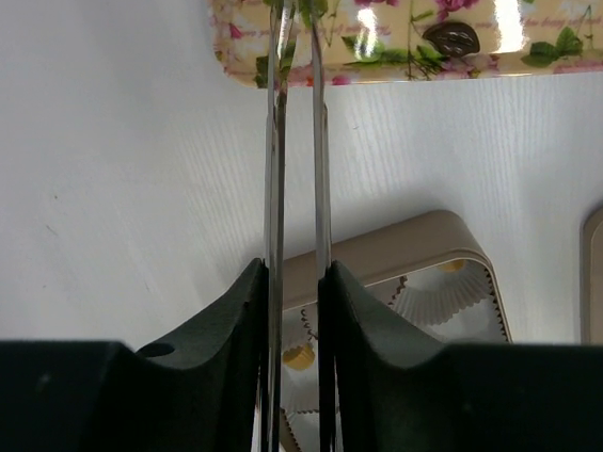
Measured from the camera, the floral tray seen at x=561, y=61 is 23.3 cm away.
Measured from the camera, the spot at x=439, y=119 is 26.2 cm away.
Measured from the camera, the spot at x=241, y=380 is 8.1 cm away.
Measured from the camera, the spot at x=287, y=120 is 26.6 cm away.
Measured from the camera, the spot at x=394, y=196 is 28.7 cm away.
